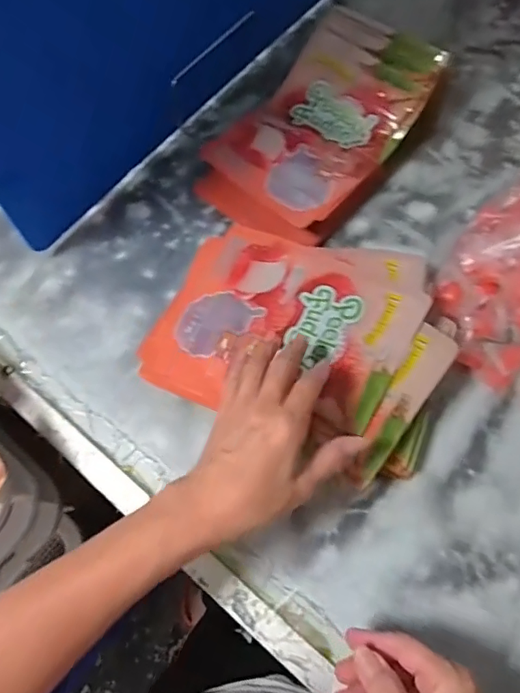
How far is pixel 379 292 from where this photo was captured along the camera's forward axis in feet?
1.546

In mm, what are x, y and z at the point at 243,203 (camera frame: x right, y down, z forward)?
(-18, -156, 564)

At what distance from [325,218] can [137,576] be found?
0.377 m

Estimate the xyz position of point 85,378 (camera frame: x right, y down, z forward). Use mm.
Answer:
(-172, 32, 512)

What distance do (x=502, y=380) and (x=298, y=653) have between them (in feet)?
0.961

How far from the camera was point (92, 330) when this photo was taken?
0.534 meters

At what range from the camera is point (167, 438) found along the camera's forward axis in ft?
1.564

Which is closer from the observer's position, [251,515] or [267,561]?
[251,515]

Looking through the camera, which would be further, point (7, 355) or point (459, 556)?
point (7, 355)

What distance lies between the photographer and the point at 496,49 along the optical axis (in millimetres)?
684

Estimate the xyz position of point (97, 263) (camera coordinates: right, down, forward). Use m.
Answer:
(-0.178, -0.091, 0.566)

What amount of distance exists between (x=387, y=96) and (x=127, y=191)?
0.310m

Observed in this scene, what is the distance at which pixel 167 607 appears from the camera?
100.1cm

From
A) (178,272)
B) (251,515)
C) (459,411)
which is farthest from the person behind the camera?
(178,272)

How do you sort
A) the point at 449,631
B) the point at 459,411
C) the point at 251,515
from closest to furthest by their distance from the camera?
the point at 251,515, the point at 449,631, the point at 459,411

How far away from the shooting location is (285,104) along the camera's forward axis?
604mm

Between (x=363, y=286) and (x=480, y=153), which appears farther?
(x=480, y=153)

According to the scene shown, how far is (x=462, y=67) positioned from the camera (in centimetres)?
66.8

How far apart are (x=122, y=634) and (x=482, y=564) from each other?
2.593 feet

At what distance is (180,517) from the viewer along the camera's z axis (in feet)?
1.087

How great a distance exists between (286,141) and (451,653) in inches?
19.83

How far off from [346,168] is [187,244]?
18.9 cm

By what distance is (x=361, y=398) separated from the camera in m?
0.433
